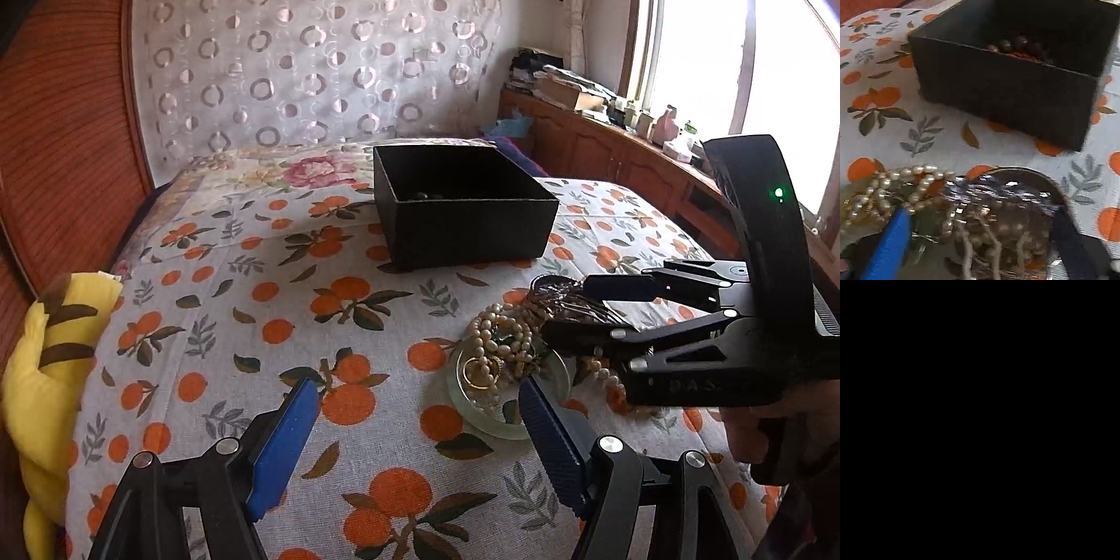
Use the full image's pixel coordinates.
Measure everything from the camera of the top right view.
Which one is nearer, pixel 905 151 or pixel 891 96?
pixel 905 151

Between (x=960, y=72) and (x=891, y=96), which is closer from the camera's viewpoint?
(x=960, y=72)

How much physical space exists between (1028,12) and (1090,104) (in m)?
0.147

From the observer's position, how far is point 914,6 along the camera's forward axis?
2.962 feet

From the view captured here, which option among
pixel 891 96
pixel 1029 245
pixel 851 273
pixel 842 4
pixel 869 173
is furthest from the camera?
pixel 842 4

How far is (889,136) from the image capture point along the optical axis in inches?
7.45

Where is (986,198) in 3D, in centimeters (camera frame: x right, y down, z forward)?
(0.3, 2.8, 12.9)

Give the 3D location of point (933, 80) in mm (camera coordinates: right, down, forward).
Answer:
(-32, -42, 188)

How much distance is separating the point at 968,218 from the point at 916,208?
2.7cm

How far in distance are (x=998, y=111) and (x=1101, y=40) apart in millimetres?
125

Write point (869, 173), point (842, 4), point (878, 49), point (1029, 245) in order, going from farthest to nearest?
point (842, 4)
point (878, 49)
point (869, 173)
point (1029, 245)

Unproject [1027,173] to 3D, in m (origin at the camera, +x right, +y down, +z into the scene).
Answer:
(0.024, 0.017, 0.137)

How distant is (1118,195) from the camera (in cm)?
14.2

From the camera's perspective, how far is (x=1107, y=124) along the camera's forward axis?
17.9cm

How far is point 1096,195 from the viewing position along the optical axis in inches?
5.68

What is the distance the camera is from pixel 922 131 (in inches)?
7.48

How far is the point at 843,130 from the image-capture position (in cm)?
19.9

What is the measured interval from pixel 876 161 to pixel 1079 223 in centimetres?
13.4

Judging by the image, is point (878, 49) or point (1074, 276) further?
point (878, 49)

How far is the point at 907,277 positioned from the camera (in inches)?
4.82

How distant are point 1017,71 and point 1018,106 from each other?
2.6 cm

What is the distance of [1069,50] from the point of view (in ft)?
0.757

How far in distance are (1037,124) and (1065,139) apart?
2.0 cm
